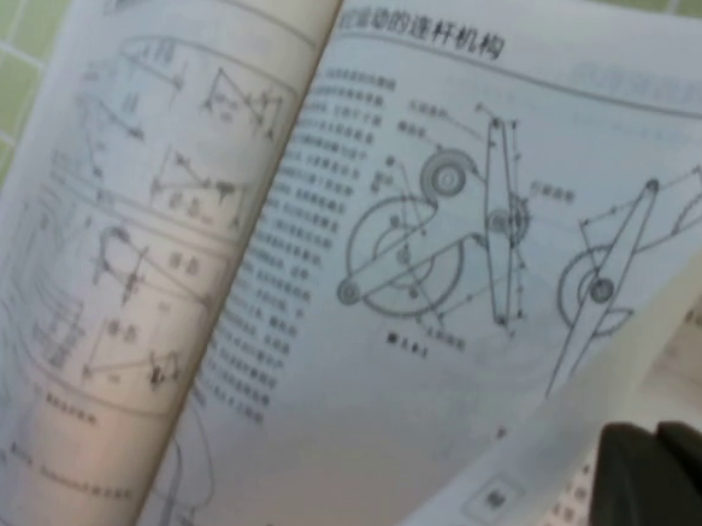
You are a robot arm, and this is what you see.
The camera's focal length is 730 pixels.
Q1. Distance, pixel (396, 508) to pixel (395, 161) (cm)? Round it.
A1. 8

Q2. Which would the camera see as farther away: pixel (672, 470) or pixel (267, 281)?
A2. pixel (267, 281)

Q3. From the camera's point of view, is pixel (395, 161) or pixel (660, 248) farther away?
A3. pixel (395, 161)

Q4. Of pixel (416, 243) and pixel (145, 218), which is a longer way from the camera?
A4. pixel (145, 218)

